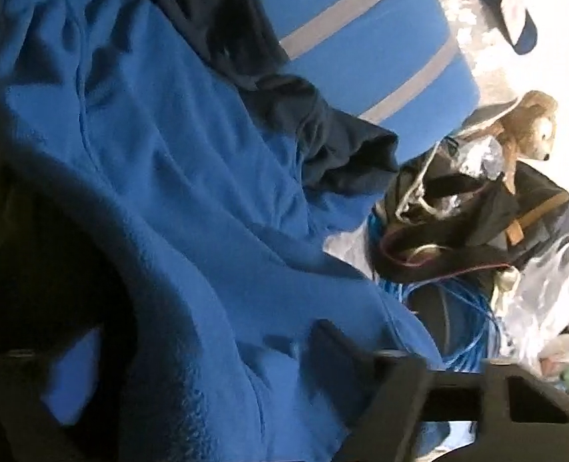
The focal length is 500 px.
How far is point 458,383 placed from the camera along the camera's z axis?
9.2 centimetres

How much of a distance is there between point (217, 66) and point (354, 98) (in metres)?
0.336

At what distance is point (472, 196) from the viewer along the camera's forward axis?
1.010 metres

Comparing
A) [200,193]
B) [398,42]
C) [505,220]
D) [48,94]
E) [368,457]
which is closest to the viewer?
[368,457]

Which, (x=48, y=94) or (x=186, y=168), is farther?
(x=186, y=168)

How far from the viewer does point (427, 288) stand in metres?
1.014

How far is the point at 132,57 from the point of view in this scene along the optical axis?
40.6cm

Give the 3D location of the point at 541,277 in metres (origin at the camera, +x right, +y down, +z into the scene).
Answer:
(0.761, 0.138, 1.301)

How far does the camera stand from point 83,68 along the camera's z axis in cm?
35.4

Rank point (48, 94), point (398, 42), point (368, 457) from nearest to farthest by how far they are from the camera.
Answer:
1. point (368, 457)
2. point (48, 94)
3. point (398, 42)

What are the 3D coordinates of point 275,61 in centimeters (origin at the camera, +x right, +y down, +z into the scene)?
(-0.7, -19.7, 54.9)

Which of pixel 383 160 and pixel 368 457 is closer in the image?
pixel 368 457

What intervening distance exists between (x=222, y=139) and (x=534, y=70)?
1114mm

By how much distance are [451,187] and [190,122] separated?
27.21 inches

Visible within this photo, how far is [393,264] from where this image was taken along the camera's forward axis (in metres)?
0.920

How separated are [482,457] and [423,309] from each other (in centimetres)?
99.5

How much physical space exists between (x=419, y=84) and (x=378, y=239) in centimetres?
31.7

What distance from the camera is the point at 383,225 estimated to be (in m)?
1.020

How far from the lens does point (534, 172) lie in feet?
4.993

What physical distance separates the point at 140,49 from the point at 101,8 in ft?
0.181

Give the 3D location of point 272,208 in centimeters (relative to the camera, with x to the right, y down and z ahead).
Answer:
(-1.5, -2.7, 58.6)

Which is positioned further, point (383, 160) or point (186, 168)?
point (383, 160)

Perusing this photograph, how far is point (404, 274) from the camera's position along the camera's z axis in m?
0.909
